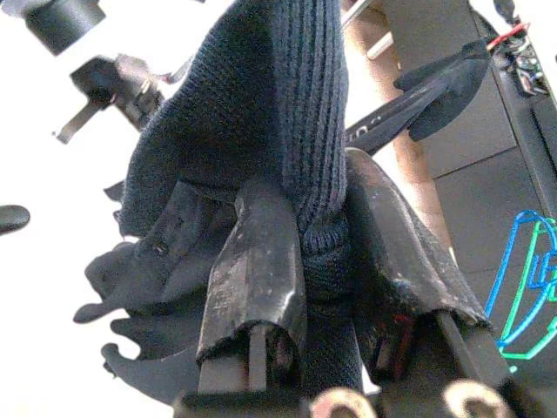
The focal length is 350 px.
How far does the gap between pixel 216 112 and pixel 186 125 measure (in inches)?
0.42

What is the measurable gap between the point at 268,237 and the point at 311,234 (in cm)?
1.1

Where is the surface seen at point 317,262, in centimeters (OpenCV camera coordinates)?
(0.7, 1.1, 6.8)

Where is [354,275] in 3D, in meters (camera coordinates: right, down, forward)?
(0.014, 0.013, 0.068)

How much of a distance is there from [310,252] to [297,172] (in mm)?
16

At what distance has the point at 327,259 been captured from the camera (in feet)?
0.22

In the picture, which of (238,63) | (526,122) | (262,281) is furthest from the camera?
(526,122)

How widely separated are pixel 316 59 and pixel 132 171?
0.08m

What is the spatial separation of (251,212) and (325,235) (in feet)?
0.05

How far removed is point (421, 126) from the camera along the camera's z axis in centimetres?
63.5

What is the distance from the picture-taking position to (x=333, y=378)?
7.8cm

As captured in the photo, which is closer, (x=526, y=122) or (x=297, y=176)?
(x=297, y=176)

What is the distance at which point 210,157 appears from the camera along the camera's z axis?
109 mm

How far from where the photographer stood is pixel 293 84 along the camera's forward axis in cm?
6.5

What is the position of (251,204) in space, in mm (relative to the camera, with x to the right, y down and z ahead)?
(-5, 0, 70)

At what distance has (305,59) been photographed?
0.06 metres

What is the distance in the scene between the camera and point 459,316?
0.190ft

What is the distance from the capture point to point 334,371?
0.254 feet

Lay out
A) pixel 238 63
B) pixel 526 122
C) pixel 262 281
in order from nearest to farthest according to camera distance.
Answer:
pixel 262 281
pixel 238 63
pixel 526 122

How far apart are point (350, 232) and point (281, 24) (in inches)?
1.61

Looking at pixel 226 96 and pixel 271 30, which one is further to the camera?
pixel 226 96

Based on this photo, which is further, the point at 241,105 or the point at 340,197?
the point at 241,105

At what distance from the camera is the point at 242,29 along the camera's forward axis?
0.255 ft
